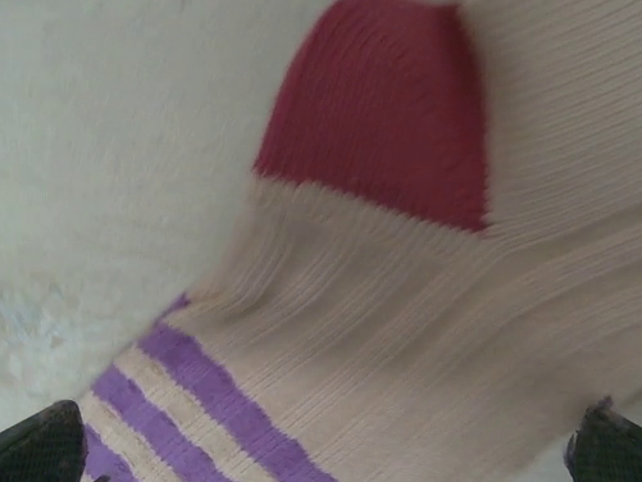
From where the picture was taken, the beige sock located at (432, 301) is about 116 mm away.
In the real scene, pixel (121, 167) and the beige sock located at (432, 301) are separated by 87 mm, point to point.
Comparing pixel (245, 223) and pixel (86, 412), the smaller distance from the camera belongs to pixel (245, 223).
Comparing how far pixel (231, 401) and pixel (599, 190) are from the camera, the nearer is pixel (599, 190).
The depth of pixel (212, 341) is 133 mm.
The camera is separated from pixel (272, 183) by 120 mm.
